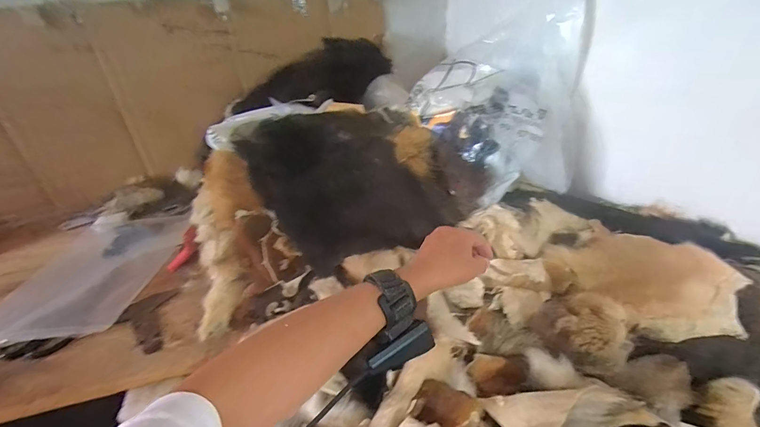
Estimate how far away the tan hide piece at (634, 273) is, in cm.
43.7
